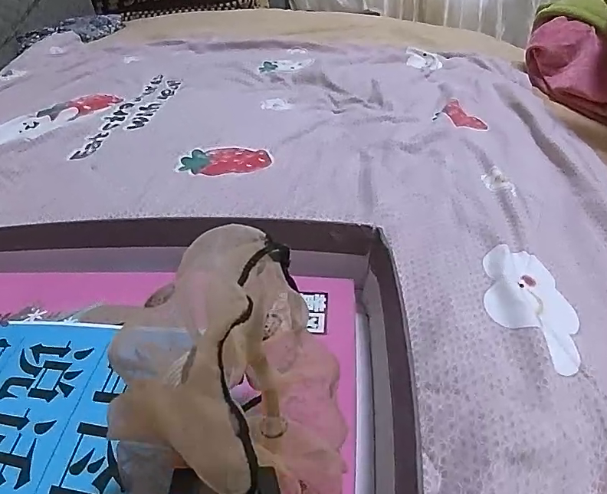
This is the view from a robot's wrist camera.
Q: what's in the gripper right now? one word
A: scrunchie
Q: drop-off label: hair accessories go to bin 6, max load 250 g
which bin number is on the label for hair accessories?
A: bin 6
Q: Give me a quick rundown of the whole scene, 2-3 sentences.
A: A sheer beige item with a black band is over an open dark-rimmed box that has pink and blue printed material with large black characters inside. The box sits on a pale pinkish sheet printed with strawberries and white flowers. There's bundled pink and green fabric at the top right and a pale curtain in the background.
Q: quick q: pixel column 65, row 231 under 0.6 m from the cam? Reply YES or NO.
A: YES.
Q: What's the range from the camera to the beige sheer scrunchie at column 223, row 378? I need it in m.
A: 0.105 m.
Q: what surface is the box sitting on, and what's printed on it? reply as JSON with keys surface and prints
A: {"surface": "pale pinkish fabric sheet", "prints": ["strawberries", "white flowers", "black lettering"]}
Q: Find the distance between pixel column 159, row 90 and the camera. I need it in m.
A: 0.558 m.
